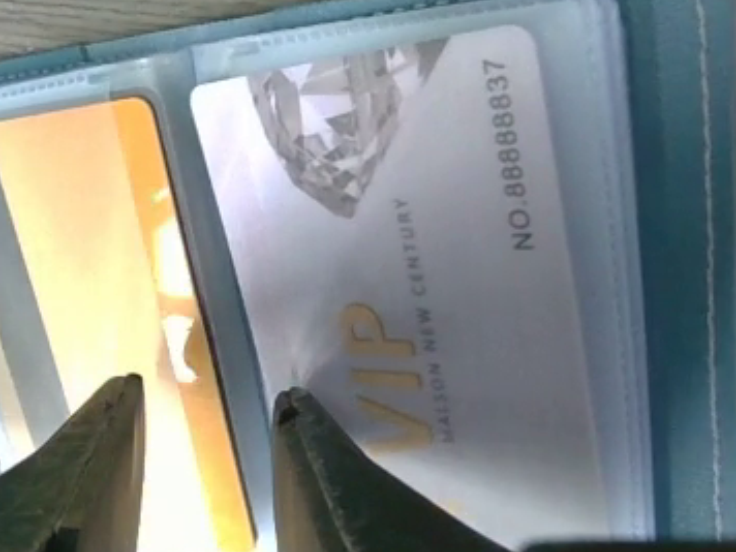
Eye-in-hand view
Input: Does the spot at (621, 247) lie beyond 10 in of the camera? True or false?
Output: False
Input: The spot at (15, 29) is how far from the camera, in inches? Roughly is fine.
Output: Around 6 in.
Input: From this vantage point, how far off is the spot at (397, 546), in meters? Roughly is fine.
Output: The camera is 0.08 m from the spot at (397, 546).
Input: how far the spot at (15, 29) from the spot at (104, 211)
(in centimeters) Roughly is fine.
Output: About 4 cm.
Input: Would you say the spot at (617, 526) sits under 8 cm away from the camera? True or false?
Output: False
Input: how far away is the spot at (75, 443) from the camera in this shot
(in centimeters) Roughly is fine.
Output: Depth: 11 cm.
